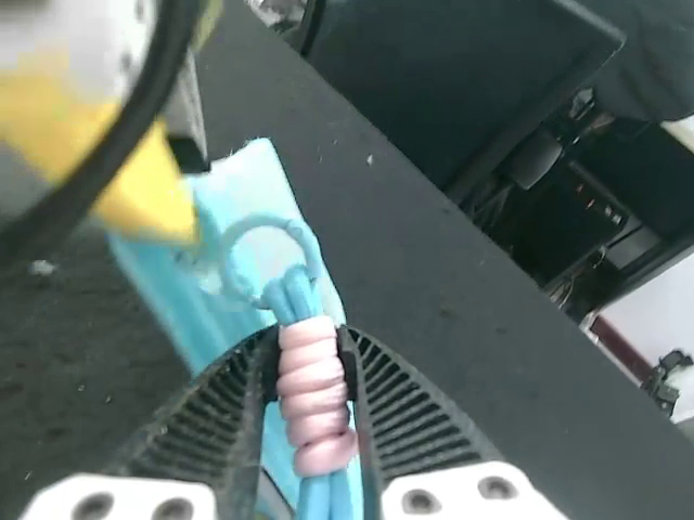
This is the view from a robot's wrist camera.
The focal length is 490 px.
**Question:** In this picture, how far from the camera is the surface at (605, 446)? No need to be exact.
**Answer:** approximately 0.36 m

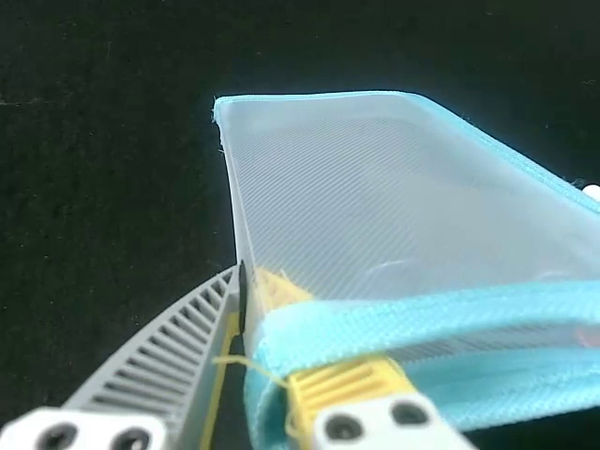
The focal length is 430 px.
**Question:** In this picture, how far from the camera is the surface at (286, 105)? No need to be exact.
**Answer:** approximately 0.27 m

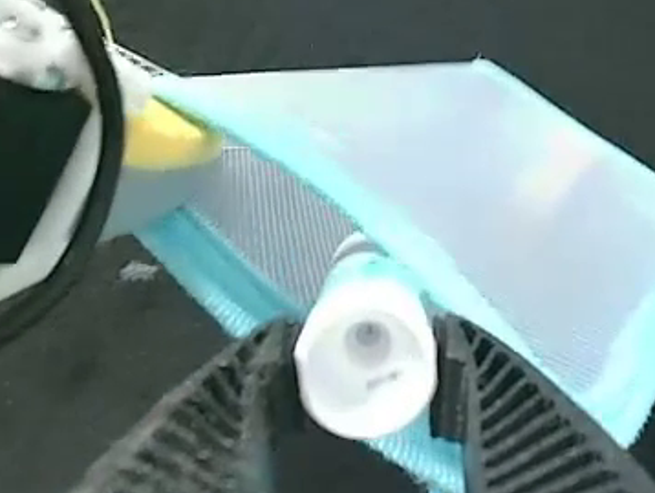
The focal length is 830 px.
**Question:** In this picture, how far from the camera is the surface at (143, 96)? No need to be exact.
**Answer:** approximately 0.17 m

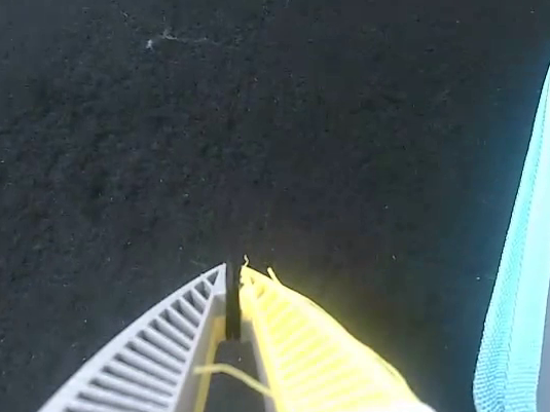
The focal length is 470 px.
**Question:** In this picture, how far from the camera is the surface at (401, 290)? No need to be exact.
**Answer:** approximately 0.19 m

